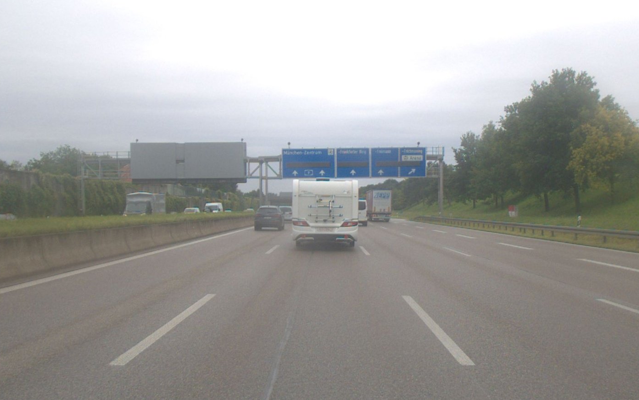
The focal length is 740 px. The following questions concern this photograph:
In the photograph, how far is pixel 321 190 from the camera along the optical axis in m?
26.0

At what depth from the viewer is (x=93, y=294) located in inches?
511

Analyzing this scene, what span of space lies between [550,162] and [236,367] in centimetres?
6577

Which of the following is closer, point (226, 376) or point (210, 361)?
point (226, 376)

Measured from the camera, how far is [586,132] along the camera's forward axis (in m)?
66.6

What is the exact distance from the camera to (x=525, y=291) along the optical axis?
1426 centimetres

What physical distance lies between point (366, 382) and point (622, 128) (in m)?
66.6

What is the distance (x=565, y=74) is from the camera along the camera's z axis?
2801 inches

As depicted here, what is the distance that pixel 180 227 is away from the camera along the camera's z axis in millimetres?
33245

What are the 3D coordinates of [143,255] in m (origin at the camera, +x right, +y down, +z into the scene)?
(-5.54, 1.67, 23.48)

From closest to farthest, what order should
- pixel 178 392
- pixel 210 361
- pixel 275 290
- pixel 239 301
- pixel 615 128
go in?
pixel 178 392 → pixel 210 361 → pixel 239 301 → pixel 275 290 → pixel 615 128

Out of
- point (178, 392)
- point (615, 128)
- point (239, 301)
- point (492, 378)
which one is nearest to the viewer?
point (178, 392)

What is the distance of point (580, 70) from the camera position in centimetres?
7042

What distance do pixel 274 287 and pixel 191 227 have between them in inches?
868

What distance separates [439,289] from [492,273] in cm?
422

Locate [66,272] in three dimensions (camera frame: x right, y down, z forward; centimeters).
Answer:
(-592, 161, 1753)

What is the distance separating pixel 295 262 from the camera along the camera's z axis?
69.4ft

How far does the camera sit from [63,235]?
60.8ft

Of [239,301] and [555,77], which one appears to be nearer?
[239,301]

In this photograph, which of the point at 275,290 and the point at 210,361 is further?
the point at 275,290

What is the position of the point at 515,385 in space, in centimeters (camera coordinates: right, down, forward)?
(174, 157, 649)

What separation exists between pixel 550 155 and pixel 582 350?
6439 centimetres

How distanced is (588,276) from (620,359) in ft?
35.0
